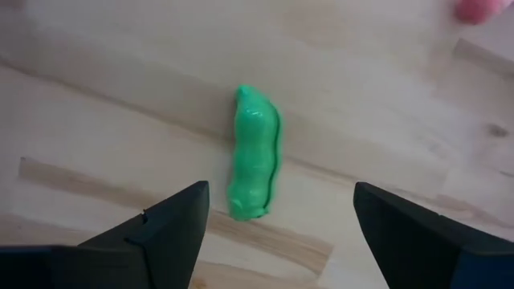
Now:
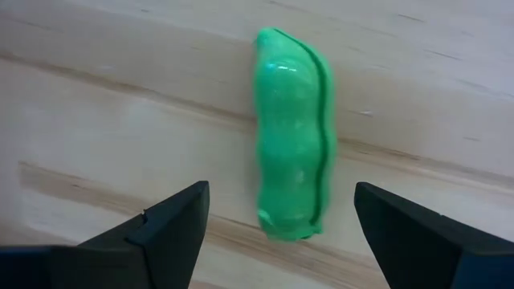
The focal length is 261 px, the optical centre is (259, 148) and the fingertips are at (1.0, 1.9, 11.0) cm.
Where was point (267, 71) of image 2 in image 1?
[246, 115]
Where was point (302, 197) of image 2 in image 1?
[260, 191]
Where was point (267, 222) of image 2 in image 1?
[239, 207]
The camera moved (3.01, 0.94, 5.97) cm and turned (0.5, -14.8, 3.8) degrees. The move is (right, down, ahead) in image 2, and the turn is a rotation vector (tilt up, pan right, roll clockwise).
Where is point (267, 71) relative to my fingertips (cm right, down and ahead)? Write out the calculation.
In image 1: (246, 115)
Lens distortion: small
Corrected for the turn = (246, 115) rotated by (-0.5, 14.8, -3.8) degrees = (312, 115)
Shift in x = 312 - 267 = 45 px
Pixels from centre = 312 - 259 = 53 px
Depth = (focal length * move right - pixels from centre * move ahead) / shift = (261 * 3.01 - 53 * 5.97) / 45 = (785.61 - 316.41) / 45 = 469.2 / 45 = 10.4 cm
Right of the camera = (x - centre x) * depth / focal length = (267 - 259) * 10.4 / 261 = 0.3 cm
Down from the camera = (y - centre y) * depth / focal length = (71 - 148) * 10.4 / 261 = -3.1 cm
Offset = (right, down, depth) - fingertips = (0.3, -3.1, 10.4) - (1.0, 1.9, 11.0) = (-0.7, -5.0, -0.6) cm
Between the fingers? no
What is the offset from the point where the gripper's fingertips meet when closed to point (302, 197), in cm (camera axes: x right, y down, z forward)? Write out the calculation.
In image 1: (260, 191)
Lens distortion: small
Corrected for the turn = (260, 191) rotated by (-0.5, 14.8, -3.8) degrees = (332, 193)
Shift in x = 332 - 302 = 30 px
Pixels from centre = 332 - 259 = 73 px
Depth = (focal length * move right - pixels from centre * move ahead) / shift = (261 * 3.01 - 73 * 5.97) / 30 = (785.61 - 435.81) / 30 = 349.8 / 30 = 11.7 cm
Right of the camera = (x - centre x) * depth / focal length = (302 - 259) * 11.7 / 261 = 1.9 cm
Down from the camera = (y - centre y) * depth / focal length = (197 - 148) * 11.7 / 261 = 2.2 cm
Offset = (right, down, depth) - fingertips = (1.9, 2.2, 11.7) - (1.0, 1.9, 11.0) = (0.9, 0.3, 0.7) cm
Between the fingers? maybe
